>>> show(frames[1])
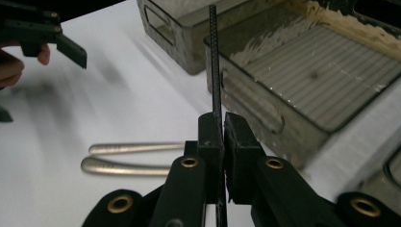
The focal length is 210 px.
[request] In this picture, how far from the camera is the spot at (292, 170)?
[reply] Roughly 65 mm
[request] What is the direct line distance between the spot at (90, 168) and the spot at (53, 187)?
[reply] Roughly 42 mm
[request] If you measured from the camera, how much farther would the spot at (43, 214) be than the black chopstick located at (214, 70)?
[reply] Roughly 76 mm
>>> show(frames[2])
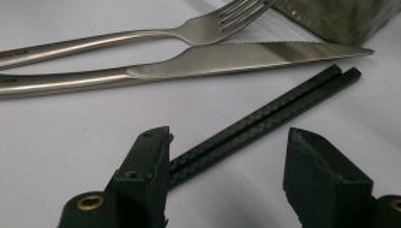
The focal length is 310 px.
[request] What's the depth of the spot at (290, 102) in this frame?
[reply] Roughly 152 mm
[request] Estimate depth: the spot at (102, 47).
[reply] Roughly 188 mm
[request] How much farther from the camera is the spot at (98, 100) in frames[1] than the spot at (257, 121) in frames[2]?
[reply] 134 mm
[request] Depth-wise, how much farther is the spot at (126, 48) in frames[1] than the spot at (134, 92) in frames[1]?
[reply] Roughly 61 mm
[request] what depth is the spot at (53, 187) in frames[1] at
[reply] Roughly 214 mm
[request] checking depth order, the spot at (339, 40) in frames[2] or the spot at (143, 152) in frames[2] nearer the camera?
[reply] The spot at (143, 152) in frames[2]
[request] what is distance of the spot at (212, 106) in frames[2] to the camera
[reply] Roughly 158 mm
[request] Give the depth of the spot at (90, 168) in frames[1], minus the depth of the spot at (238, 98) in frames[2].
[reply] 60 mm
